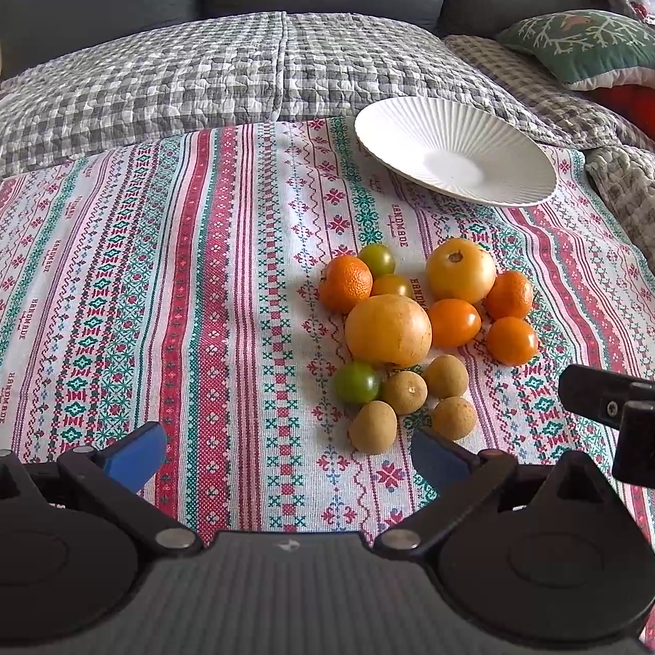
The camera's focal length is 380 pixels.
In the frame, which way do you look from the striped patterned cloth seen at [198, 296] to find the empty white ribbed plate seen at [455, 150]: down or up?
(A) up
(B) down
A

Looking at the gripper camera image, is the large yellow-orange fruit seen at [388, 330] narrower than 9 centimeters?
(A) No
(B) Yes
B

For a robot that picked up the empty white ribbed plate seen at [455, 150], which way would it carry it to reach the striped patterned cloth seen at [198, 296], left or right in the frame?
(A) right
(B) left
B

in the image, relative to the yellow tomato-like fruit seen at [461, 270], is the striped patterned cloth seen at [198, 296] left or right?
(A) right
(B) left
B

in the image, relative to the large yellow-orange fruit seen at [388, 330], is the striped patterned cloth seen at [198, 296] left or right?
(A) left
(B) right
A

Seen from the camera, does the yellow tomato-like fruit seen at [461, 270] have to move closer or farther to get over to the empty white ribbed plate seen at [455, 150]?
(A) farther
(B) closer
A

